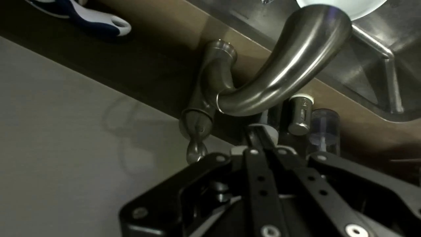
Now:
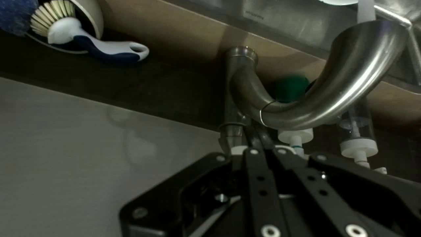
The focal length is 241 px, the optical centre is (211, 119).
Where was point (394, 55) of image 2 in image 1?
[337, 43]
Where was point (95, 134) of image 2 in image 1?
[58, 100]
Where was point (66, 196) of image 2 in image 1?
[11, 154]
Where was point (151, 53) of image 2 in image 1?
[133, 31]
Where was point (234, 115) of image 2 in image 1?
[198, 103]
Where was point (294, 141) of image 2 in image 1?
hidden
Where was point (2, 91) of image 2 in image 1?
out of view
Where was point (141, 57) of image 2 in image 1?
[121, 32]
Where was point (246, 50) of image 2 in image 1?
[226, 46]
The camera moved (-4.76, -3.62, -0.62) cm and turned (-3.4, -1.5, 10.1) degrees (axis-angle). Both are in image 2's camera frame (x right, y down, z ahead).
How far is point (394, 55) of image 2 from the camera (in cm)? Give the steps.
In image 1: (337, 43)
Lens distortion: small
With the camera's turn undone = (337, 43) rotated by (3.4, 1.5, -10.1) degrees = (331, 3)
Shift in x = 331 - 394 = -63 px
Pixels from centre = 331 - 211 = 120 px
Depth = (focal length * move right - pixels from centre * move ahead) / shift = (241 * (-4.76) - 120 * (-0.62)) / (-63) = (-1147.16 - (-74.4)) / (-63) = -1072.76 / (-63) = 17.0 cm
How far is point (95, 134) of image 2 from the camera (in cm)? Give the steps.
In image 1: (58, 100)
Lens distortion: small
With the camera's turn undone = (58, 100) rotated by (3.4, 1.5, -10.1) degrees = (64, 112)
Shift in x = 64 - 95 = -31 px
Pixels from centre = 64 - 211 = -147 px
Depth = (focal length * move right - pixels from centre * move ahead) / shift = (241 * (-4.76) - (-147) * (-0.62)) / (-31) = (-1147.16 - 91.14) / (-31) = -1238.3 / (-31) = 39.9 cm
